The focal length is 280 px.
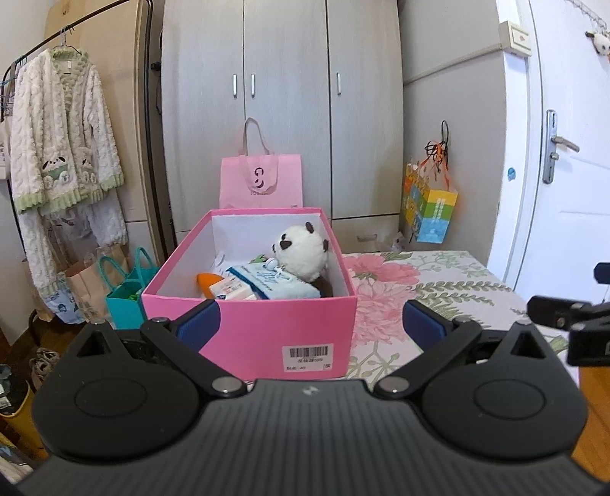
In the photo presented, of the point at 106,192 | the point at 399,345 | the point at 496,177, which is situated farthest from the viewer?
the point at 106,192

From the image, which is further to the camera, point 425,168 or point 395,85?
point 395,85

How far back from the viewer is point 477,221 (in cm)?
74.5

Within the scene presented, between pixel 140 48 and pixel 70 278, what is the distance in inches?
42.00

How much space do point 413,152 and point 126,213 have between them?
1.380m

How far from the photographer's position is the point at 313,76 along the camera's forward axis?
103.9 centimetres

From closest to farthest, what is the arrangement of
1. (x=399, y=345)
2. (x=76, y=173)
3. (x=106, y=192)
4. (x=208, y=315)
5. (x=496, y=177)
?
(x=208, y=315), (x=399, y=345), (x=496, y=177), (x=76, y=173), (x=106, y=192)

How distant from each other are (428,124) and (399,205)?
1.417 feet

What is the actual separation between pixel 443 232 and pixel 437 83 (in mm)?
565

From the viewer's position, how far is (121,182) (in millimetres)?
1030

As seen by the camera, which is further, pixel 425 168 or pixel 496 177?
pixel 425 168

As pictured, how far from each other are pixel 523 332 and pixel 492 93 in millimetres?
807

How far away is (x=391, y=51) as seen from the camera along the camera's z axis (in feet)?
3.417

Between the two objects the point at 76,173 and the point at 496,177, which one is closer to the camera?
the point at 496,177

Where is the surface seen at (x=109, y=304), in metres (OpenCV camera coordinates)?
(-0.773, 0.270, 0.886)

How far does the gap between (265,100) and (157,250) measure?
877 millimetres

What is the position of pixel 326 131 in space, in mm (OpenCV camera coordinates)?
(77, -433, 1129)

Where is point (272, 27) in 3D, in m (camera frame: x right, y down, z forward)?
(-0.147, -0.848, 0.930)

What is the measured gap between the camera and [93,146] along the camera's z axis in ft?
2.940

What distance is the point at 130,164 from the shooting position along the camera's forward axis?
3.636 feet

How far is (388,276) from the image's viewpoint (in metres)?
0.489

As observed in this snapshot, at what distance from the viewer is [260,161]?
3.458 feet

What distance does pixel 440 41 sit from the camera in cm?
78.0
